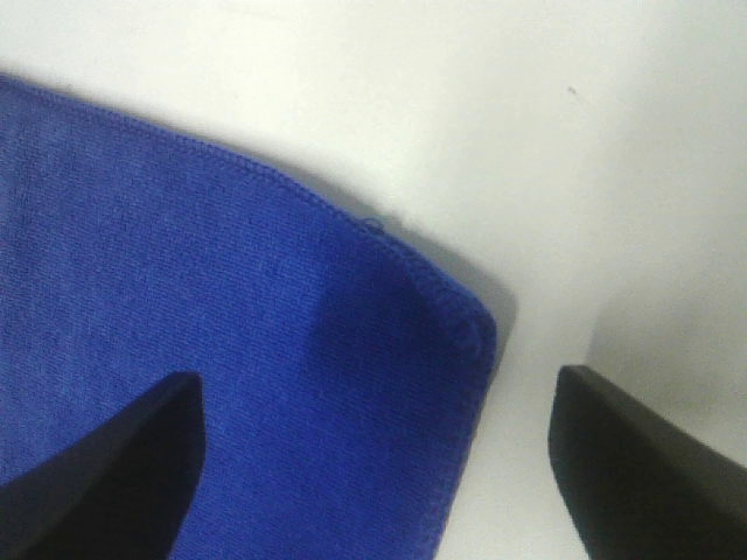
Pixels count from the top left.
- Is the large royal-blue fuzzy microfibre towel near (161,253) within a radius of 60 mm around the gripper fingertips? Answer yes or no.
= no
